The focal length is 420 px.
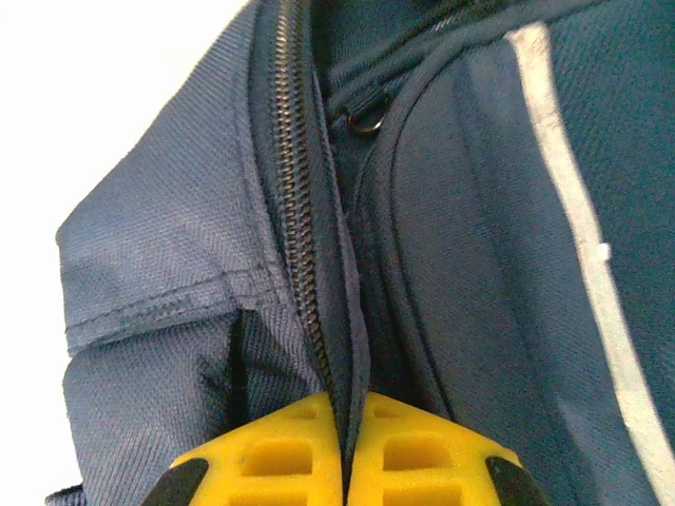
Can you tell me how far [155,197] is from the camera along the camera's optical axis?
8.5 centimetres

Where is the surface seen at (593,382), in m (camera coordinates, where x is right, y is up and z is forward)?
(0.066, -0.032, 0.106)

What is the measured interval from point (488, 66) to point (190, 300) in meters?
0.093

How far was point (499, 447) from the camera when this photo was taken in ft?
0.220

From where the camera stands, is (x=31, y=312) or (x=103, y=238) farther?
(x=31, y=312)

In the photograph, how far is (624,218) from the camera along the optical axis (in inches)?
4.04

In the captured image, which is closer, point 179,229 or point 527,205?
point 179,229

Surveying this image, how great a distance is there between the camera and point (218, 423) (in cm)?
8.3

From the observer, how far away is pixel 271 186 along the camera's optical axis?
0.266 feet

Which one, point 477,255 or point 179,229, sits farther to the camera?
point 477,255

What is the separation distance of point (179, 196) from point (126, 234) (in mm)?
15

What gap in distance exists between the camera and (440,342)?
0.106m

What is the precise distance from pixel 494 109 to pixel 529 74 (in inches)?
0.45

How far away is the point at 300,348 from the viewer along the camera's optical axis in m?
0.084

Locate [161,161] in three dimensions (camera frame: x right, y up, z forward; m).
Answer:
(-0.037, 0.020, 0.086)

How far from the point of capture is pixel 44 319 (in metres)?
0.128

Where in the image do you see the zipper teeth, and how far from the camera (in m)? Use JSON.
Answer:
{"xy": [300, 232], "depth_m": 0.079}
